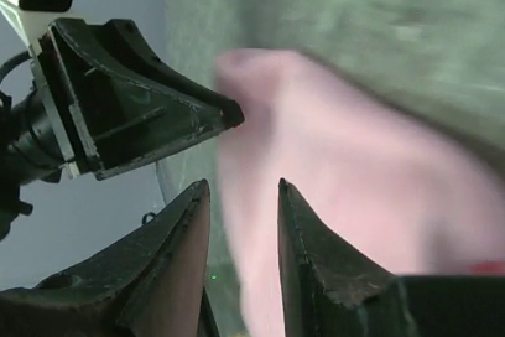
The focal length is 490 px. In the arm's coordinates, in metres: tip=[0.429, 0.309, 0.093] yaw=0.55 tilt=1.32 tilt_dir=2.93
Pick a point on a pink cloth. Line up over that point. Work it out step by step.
Pink cloth: at (391, 185)
Spot straight below the gripper: (410, 177)
Error right in the picture ≈ -0.009 m
Error up in the picture ≈ -0.004 m
Picture right, in the arm's axes = (cos(yaw), sin(yaw)) = (cos(0.55), sin(0.55)) = (0.853, 0.523)
Picture up, in the arm's axes = (-sin(yaw), cos(yaw)) = (-0.523, 0.853)
Move = error right × picture right + error up × picture up = -0.009 × (0.853, 0.523) + (-0.004) × (-0.523, 0.853) = (-0.006, -0.008) m
Goal = tip + move = (0.429, 0.309) + (-0.006, -0.008) = (0.423, 0.301) m
Distance to move = √((-0.006)² + (-0.008)²) = 0.010 m
Lined up before moving (within 0.02 m)? 0.010 < 0.02, so yes
